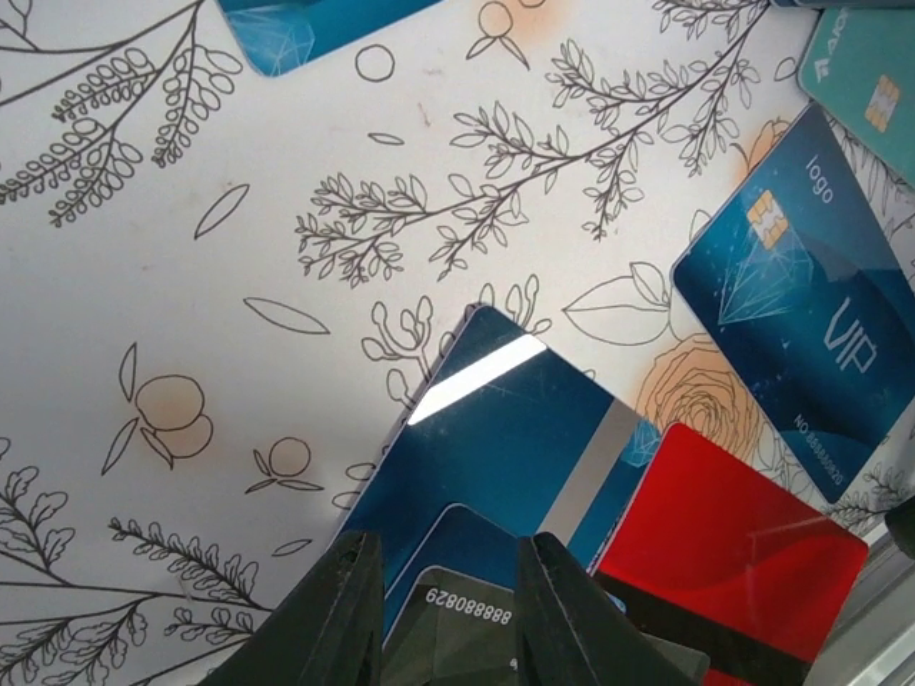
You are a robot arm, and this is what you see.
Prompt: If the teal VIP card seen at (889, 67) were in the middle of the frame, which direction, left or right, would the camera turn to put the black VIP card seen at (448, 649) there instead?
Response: left

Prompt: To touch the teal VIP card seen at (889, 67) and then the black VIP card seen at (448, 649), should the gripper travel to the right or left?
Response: left

